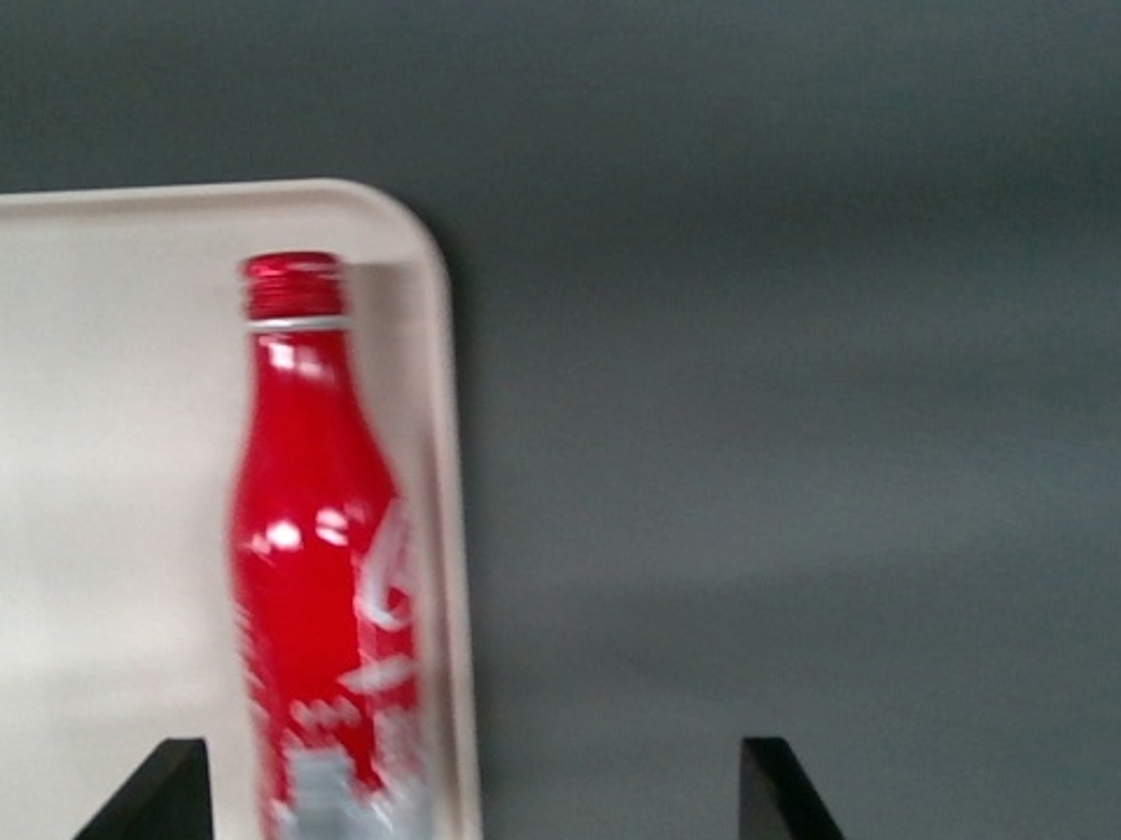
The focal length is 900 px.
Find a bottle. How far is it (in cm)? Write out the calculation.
Pixel: (321, 556)
Opposite edges: (234, 593), (413, 573)
Size in pixels = √((413 - 234)² + (593 - 573)²) = 180 px
Real size ≈ 4.9 cm
Depth = focal length × real size / size in pixels = 900 × 4.9 / 180 = 24.5 cm
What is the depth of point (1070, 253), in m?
0.284
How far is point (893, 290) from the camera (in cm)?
28.4
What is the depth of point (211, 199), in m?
0.272
